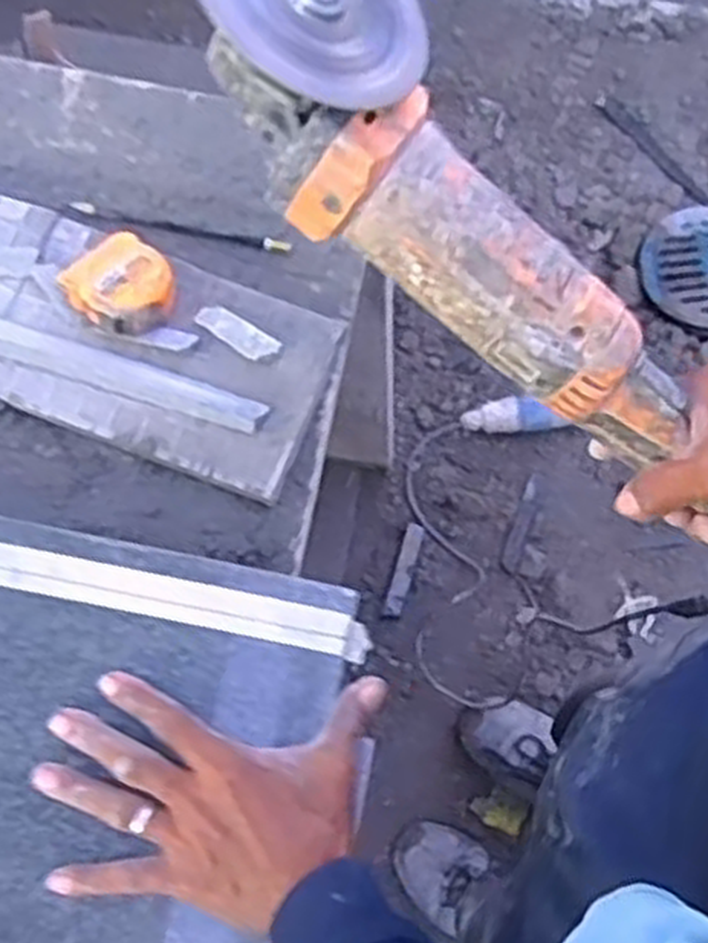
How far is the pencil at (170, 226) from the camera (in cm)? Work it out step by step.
Opposite edges: (63, 205), (293, 249)
Real size parallel to the image plane ≈ 15.8 cm
Size in pixels = √((293 - 63)² + (249 - 205)²) = 234 px
Focal length ≈ 1030 px
Depth = focal length · real size / size in pixels = 1030 · 15.8 / 234 = 69.5 cm
